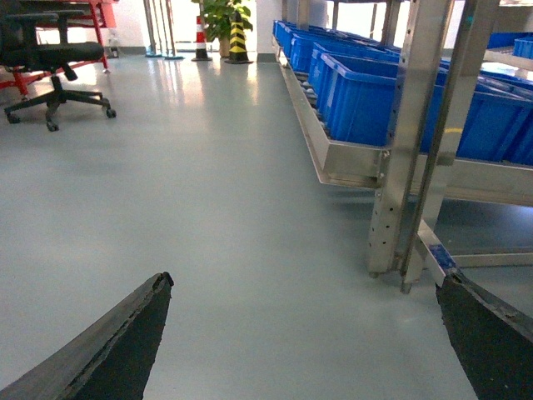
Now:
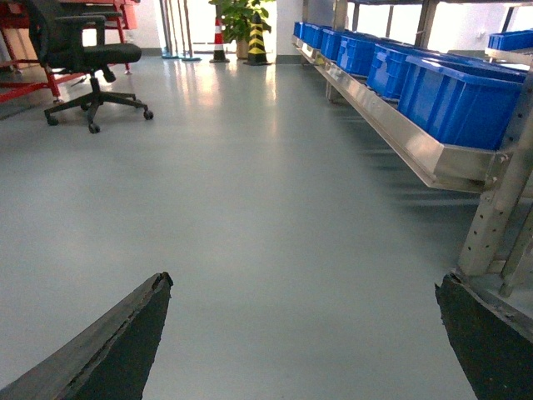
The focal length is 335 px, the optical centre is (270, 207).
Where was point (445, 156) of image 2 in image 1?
[332, 152]
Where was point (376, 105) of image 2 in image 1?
[302, 102]
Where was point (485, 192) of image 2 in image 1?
[377, 189]
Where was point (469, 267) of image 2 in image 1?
[371, 263]
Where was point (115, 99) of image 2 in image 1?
[78, 97]
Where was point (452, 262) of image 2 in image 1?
[362, 259]
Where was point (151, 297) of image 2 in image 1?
on the gripper
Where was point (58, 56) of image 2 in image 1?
[15, 54]
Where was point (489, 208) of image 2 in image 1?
[380, 204]
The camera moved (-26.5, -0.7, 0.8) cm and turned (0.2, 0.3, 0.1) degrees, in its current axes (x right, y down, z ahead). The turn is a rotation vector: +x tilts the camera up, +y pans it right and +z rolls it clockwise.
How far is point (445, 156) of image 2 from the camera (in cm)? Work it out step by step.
In image 1: (332, 152)
Lens distortion: small
Corrected for the turn = (332, 152) rotated by (-0.2, -0.3, -0.1) degrees = (330, 153)
Disparity in x = 330 − 445 = -115 px
Pixels from centre = 330 − 270 = 60 px
Depth = (focal length × move right − pixels from centre × move ahead) ÷ disparity = (335 × (-26.5) − 60 × 0.8) ÷ (-115) = (-8877.5 − 48) ÷ (-115) = -8925.5 ÷ (-115) = 77.6 cm
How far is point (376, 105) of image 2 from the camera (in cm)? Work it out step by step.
In image 1: (302, 102)
Lens distortion: small
Corrected for the turn = (302, 102) rotated by (-0.2, -0.3, -0.1) degrees = (300, 103)
Disparity in x = 300 − 376 = -76 px
Pixels from centre = 300 − 270 = 30 px
Depth = (focal length × move right − pixels from centre × move ahead) ÷ disparity = (335 × (-26.5) − 30 × 0.8) ÷ (-76) = (-8877.5 − 24) ÷ (-76) = -8901.5 ÷ (-76) = 117.1 cm
